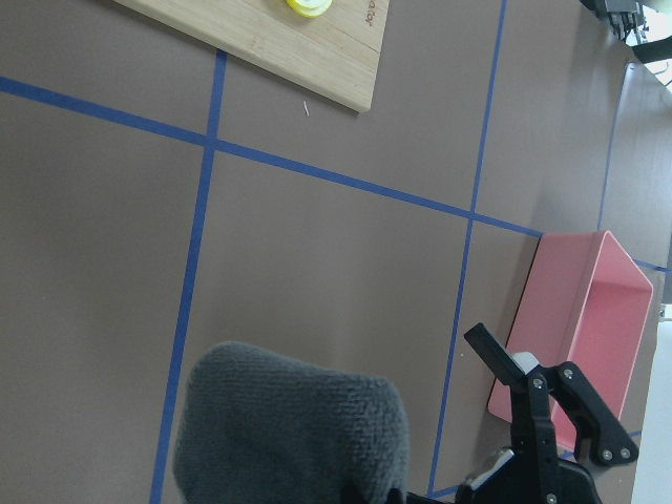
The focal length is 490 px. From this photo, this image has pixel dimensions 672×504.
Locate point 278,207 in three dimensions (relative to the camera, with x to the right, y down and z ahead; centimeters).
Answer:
(-5.7, -4.7, 48.3)

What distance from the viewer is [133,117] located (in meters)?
0.39

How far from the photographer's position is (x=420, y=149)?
0.60m

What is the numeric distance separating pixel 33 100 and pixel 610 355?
91.8cm

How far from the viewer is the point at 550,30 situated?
76.0 cm

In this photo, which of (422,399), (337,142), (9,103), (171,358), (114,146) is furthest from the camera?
(422,399)

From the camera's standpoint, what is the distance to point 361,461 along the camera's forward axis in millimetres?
136

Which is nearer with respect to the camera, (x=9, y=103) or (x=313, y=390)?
(x=313, y=390)

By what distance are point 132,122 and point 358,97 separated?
23.2 centimetres

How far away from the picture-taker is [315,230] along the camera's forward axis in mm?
513

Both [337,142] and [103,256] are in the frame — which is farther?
[337,142]

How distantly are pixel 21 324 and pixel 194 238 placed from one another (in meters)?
0.14

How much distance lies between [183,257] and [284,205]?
0.372 feet

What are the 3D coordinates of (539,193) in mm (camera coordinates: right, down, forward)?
(324, -98, 781)

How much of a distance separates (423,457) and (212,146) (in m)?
0.49

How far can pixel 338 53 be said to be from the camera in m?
0.49

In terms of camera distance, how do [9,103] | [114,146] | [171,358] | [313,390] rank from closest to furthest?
[313,390]
[9,103]
[114,146]
[171,358]

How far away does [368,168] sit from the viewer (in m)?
0.55

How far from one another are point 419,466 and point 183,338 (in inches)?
15.45

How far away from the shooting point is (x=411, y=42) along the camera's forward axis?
57.3cm

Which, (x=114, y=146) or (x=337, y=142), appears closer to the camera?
(x=114, y=146)

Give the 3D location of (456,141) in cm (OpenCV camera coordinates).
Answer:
(15.7, -14.9, 64.2)

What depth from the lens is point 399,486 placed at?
13.7 cm
